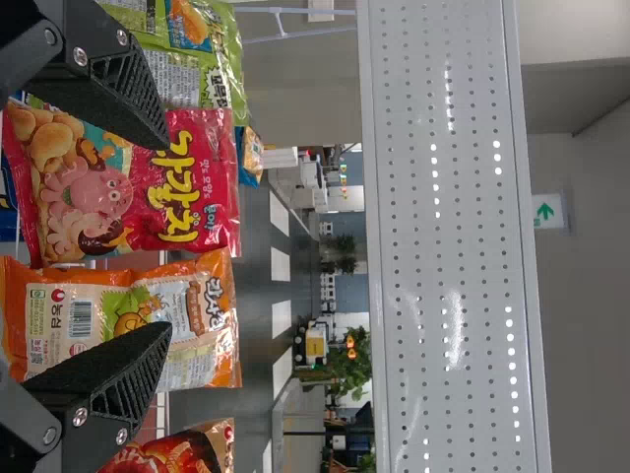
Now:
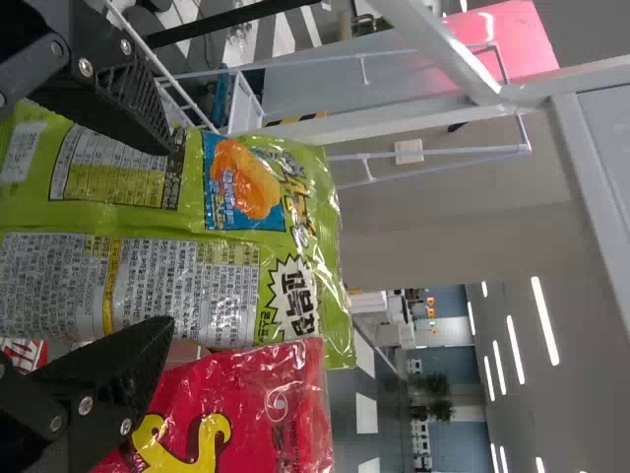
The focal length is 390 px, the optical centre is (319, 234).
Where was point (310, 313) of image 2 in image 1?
[225, 97]
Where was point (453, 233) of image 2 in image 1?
[354, 93]
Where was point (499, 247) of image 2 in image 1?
hidden
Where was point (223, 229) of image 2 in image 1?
[180, 47]
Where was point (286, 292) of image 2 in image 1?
[213, 84]
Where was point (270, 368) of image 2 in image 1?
[207, 117]
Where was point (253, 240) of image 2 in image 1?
[195, 55]
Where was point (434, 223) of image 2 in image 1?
[338, 83]
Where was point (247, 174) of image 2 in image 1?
[189, 18]
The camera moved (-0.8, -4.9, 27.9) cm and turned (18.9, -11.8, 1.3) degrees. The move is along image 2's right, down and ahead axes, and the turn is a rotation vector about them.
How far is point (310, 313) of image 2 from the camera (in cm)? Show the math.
In image 1: (225, 97)
Lens distortion: small
With the camera's turn undone = (225, 97) rotated by (-18.9, 11.8, -1.3) degrees = (309, 234)
Shift in y = 234 - 313 = -79 px
Pixels from centre = 234 - 234 = 0 px
Depth = (focal length * move down - pixels from centre * move ahead) / shift = (390 * (-4.9) - 0 * 27.9) / (-79) = (-1911 - 0) / (-79) = -1911 / (-79) = 24.2 cm
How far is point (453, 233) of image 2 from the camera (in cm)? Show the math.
In image 1: (354, 93)
Lens distortion: small
With the camera's turn undone = (354, 93) rotated by (-18.9, 11.8, -1.3) degrees = (432, 223)
Shift in x = 432 - 453 = -21 px
Pixels from centre = 432 - 319 = 113 px
Depth = (focal length * move right - pixels from centre * move ahead) / shift = (390 * (-0.8) - 113 * 27.9) / (-21) = (-312 - 3152.7) / (-21) = -3464.7 / (-21) = 165.0 cm
